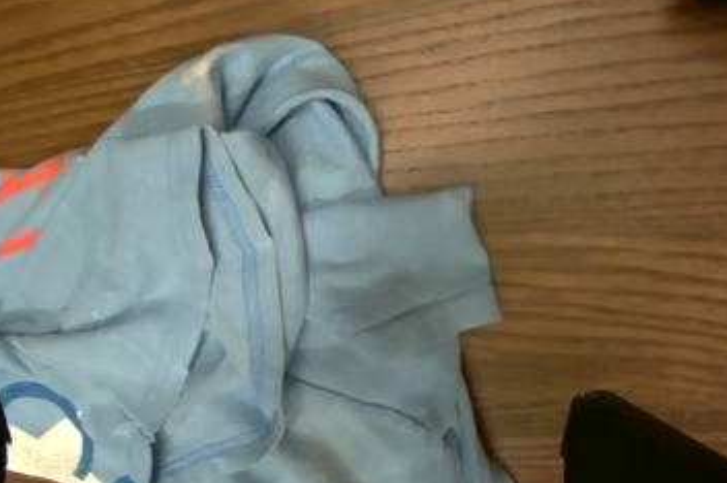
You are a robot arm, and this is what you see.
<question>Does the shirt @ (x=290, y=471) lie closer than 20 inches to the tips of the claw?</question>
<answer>yes</answer>
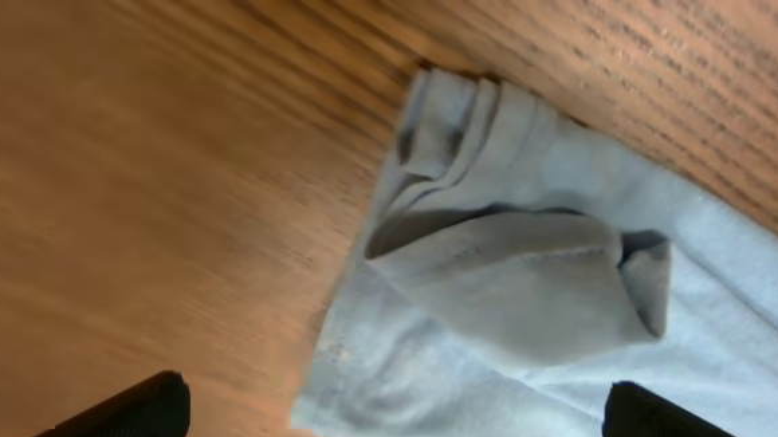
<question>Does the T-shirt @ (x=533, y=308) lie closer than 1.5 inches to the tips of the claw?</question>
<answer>no</answer>
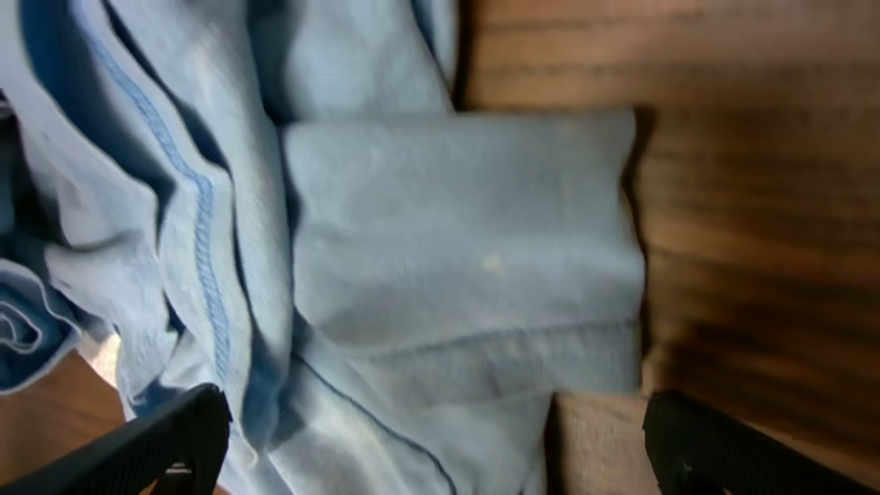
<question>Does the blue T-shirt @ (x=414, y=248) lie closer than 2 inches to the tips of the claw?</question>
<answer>yes</answer>
